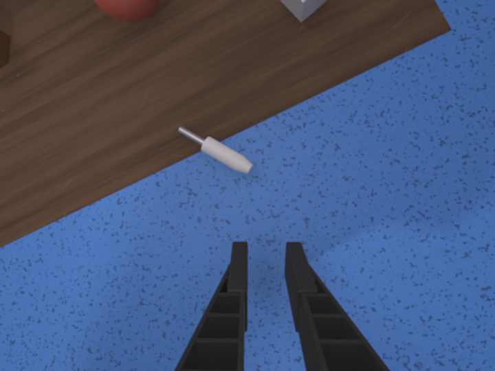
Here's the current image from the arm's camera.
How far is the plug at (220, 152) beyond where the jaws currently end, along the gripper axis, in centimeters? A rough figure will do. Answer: Along the gripper's pointing direction, the plug at (220, 152) lies ahead of the fingertips by 2 centimeters.
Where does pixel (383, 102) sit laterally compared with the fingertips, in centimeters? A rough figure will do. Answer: The TCP must translate sideways to align with pixel (383, 102), by 6 centimeters right.
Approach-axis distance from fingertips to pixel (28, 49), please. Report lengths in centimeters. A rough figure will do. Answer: The fingertips would draw level with pixel (28, 49) after a forward move of 7 centimeters.
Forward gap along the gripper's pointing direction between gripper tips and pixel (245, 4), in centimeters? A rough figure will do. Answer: Only counting the approach direction, pixel (245, 4) is forward of the fingertip plane by 6 centimeters.
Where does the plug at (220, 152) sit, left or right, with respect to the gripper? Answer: The side of the gripper that the plug at (220, 152) is on is the left.
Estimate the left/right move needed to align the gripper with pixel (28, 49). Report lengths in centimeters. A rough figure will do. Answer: The side offset from the fingertips to pixel (28, 49) works out to 15 centimeters left.
